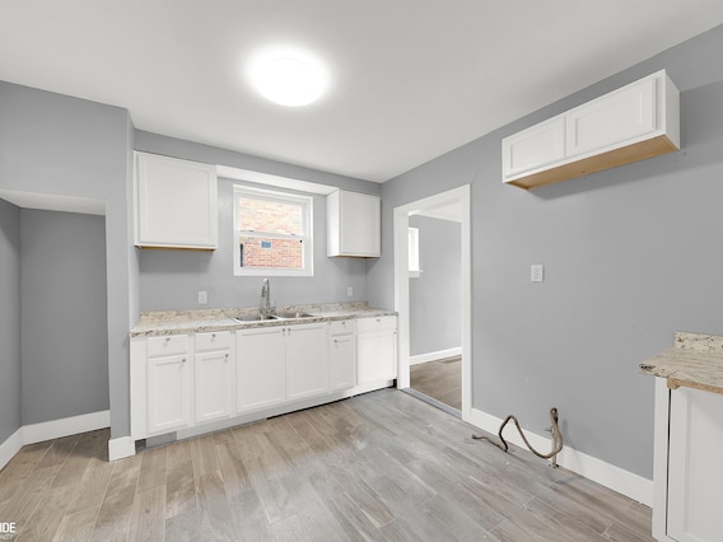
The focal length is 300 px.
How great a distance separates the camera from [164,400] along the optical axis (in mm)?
2246

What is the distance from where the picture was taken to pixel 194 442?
7.78 feet

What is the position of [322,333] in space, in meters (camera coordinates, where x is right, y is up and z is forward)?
(-0.41, -0.64, 3.06)

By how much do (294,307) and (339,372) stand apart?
921 mm

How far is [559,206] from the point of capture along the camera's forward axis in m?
2.23

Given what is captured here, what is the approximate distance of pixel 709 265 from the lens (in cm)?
164

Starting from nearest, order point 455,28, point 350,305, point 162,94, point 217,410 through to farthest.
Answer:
point 455,28
point 162,94
point 217,410
point 350,305

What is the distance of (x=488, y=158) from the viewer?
2.69 metres

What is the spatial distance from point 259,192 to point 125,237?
151 centimetres

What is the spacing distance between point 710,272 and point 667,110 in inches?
33.5

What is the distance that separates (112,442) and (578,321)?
338cm

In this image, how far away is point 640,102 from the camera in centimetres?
162

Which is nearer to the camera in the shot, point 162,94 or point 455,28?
point 455,28

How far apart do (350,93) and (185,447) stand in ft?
9.56

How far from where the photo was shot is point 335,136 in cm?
268

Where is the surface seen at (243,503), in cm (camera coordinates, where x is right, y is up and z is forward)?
(-69, -135, 172)

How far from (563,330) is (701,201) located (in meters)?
1.00

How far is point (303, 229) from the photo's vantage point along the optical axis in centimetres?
373

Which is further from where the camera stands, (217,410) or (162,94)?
(217,410)

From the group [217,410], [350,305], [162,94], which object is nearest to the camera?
[162,94]

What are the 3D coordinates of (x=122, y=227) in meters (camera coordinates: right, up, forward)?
(-1.77, 0.33, 2.14)

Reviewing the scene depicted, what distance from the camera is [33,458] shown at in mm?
2058

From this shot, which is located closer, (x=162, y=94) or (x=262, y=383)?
(x=162, y=94)
